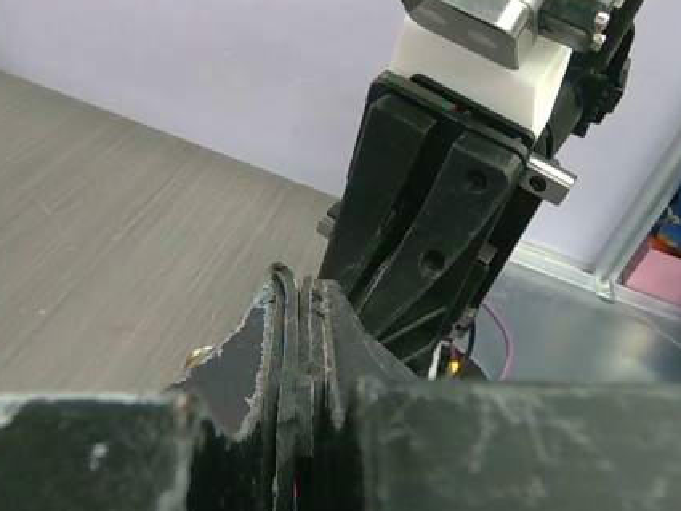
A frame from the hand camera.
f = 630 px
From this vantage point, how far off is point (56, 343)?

57.5 cm

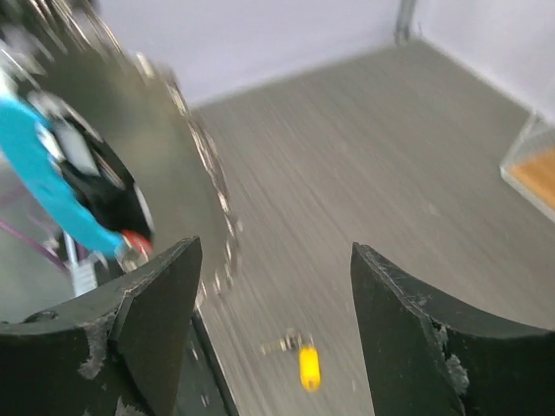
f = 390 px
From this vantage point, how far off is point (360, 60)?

84.8 cm

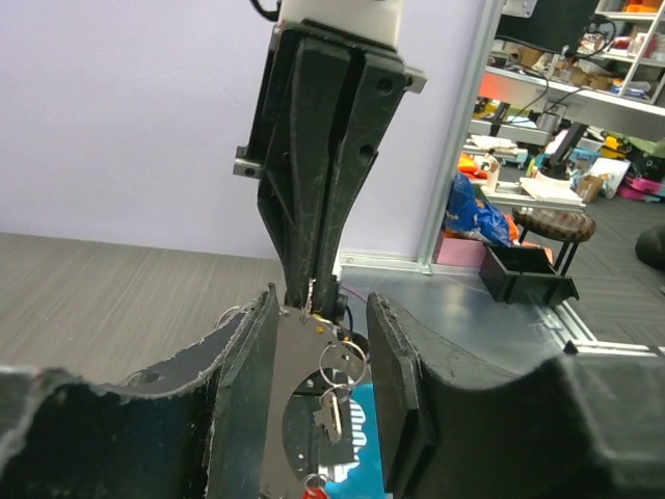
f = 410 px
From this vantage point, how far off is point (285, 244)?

21.8 cm

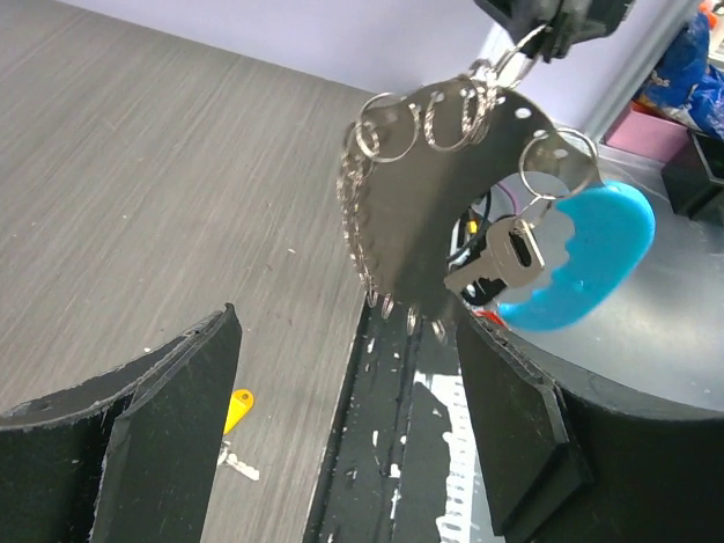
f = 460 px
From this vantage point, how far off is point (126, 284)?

46.6 cm

